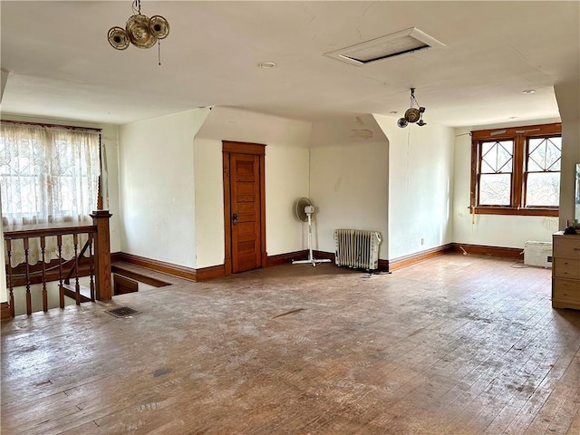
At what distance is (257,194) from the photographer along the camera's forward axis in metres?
6.84

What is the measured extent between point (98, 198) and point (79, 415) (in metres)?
5.42

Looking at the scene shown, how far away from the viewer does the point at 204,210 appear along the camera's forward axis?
6.03 metres

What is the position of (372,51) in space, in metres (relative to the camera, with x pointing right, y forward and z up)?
(0.68, 3.25, 1.36)

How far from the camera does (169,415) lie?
2.51 m

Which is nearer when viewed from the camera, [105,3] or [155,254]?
[105,3]

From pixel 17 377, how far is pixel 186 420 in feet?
5.02

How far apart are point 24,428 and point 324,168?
19.6 ft

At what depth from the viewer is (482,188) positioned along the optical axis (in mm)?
8141

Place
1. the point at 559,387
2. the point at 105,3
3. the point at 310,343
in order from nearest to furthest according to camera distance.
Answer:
the point at 105,3 → the point at 559,387 → the point at 310,343

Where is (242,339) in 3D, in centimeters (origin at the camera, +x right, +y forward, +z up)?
(-45, 375, -115)

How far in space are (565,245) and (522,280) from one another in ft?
5.27

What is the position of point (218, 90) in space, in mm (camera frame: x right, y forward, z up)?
(-810, 4531, 1451)

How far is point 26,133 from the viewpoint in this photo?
20.6ft

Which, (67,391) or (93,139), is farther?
(93,139)

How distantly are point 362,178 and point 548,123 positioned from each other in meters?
3.57

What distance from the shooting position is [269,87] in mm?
4406

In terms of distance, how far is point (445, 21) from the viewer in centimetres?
270

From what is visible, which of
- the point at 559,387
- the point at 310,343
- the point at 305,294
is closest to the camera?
the point at 559,387

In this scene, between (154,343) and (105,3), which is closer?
(105,3)

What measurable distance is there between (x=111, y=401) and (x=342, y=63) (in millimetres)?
3231

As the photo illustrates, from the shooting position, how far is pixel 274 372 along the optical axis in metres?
3.09

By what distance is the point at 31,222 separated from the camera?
6371mm
